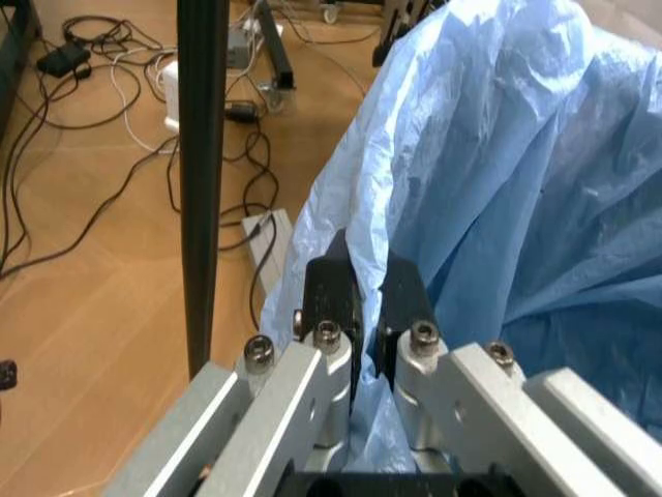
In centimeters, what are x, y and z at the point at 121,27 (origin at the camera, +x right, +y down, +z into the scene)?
(-91.1, -72.1, 144.5)

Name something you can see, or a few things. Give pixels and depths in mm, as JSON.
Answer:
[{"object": "puffy light-blue bag", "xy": [517, 175], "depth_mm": 156}]

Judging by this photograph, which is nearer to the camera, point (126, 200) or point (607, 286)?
point (607, 286)

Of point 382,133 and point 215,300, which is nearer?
point 382,133

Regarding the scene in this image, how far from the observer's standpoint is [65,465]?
607 millimetres

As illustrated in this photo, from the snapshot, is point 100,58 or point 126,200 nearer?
point 126,200

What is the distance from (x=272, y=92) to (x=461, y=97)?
123.7 cm

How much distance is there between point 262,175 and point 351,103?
1.879 ft

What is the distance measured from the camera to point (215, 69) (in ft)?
1.031

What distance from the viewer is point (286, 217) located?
0.981m

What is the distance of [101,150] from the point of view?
1.041m

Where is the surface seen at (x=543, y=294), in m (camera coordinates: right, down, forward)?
(0.125, 0.020, 0.195)

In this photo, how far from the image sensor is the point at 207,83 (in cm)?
31.7

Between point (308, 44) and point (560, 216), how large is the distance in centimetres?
174.4

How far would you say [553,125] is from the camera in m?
0.140

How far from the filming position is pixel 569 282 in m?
0.186

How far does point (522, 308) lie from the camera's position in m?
0.202

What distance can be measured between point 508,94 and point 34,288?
3.272ft
